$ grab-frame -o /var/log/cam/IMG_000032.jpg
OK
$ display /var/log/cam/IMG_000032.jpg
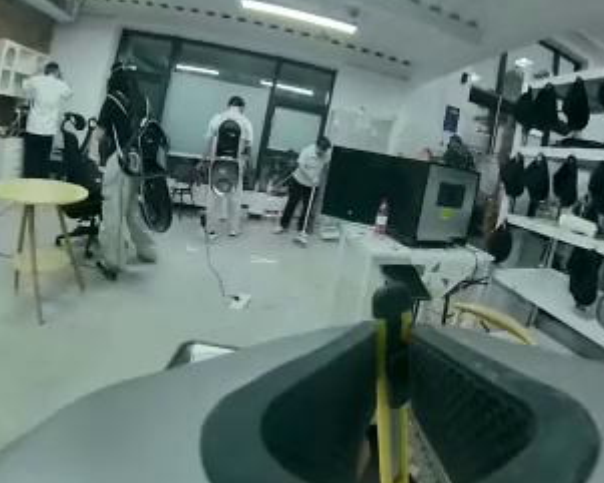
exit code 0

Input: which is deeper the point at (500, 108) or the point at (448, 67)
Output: point at (500, 108)
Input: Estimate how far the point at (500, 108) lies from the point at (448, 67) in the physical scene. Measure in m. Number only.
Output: 2.09
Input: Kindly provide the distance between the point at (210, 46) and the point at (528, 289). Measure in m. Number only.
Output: 5.00
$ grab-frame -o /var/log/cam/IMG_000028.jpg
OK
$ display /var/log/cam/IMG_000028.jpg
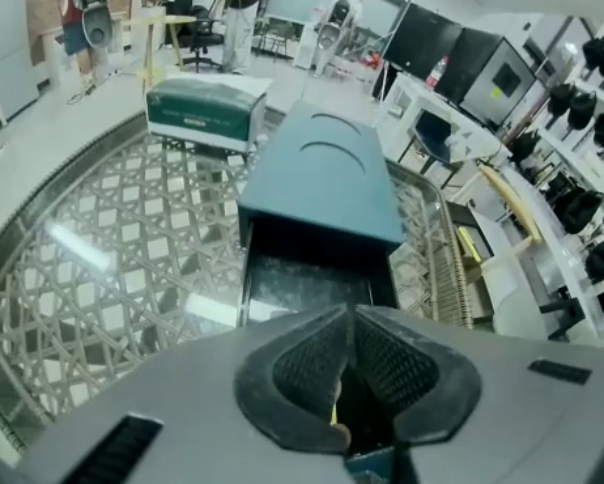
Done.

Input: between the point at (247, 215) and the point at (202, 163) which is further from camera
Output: point at (202, 163)
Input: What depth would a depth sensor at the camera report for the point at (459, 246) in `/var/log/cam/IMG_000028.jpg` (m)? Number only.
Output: 0.53
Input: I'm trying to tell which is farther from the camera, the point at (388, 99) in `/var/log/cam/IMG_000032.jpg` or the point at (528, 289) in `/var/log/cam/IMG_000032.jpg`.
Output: point at (388, 99) in `/var/log/cam/IMG_000032.jpg`
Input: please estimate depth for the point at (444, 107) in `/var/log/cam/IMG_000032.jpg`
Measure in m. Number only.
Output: 4.35
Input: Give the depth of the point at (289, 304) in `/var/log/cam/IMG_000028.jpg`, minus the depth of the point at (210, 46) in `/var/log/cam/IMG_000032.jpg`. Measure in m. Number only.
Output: -3.91
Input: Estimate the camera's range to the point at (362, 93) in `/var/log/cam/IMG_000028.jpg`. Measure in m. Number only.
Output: 2.63
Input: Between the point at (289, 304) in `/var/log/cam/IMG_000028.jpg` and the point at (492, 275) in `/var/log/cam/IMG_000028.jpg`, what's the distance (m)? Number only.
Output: 1.46
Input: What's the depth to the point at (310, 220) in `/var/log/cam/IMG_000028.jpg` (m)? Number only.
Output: 0.16
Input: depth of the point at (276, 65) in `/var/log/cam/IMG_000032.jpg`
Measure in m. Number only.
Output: 4.24
